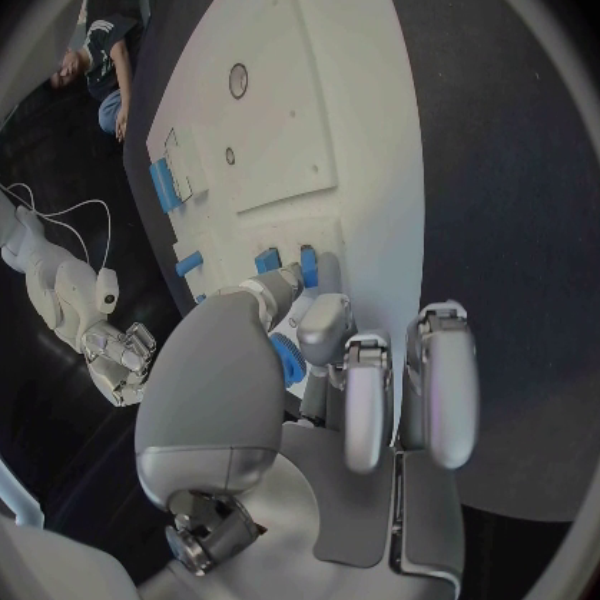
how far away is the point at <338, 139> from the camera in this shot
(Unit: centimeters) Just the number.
9.9
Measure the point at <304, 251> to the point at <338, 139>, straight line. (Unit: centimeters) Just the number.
6.3
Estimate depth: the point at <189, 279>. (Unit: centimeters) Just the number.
32.0
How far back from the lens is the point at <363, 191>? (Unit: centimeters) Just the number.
10.6
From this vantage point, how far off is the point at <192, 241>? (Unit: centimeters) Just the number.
26.2
